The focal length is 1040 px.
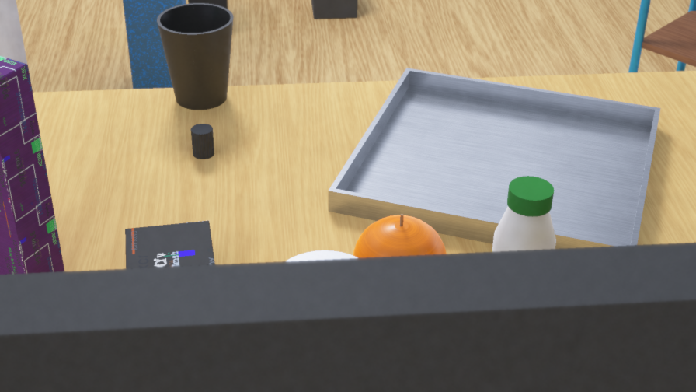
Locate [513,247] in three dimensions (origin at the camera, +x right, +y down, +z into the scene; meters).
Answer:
(0.112, 0.035, 0.700)

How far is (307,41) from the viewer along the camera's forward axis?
2.725 m

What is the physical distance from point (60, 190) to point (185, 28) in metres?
0.233

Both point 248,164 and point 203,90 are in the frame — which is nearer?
point 248,164

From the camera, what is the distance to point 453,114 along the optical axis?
1045 mm

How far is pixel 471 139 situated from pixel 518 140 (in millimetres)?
46

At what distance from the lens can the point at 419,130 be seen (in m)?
1.018

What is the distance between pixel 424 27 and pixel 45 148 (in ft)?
6.320

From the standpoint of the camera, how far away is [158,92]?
1.085 meters

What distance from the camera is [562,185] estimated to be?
3.078ft

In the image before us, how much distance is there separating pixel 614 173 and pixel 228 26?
1.295 ft

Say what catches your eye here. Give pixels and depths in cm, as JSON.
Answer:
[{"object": "cup", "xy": [197, 53], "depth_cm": 100.9}, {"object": "cap", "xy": [203, 141], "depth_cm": 96.4}, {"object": "tray", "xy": [495, 139], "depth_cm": 100.5}]

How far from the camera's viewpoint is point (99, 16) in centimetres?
284.3

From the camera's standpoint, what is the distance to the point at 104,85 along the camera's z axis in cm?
251.1

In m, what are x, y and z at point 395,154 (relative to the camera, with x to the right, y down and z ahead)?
(0.045, -0.039, 0.980)

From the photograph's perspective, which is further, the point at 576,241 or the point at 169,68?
the point at 169,68

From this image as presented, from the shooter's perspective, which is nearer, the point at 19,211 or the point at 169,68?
the point at 19,211

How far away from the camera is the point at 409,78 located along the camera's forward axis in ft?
3.572
